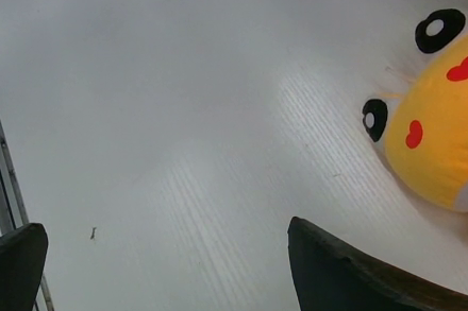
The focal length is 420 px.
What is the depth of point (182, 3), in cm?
42.4
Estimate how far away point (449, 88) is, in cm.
21.3
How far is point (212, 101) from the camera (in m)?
0.38
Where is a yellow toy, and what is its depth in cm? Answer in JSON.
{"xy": [447, 136], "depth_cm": 21.4}
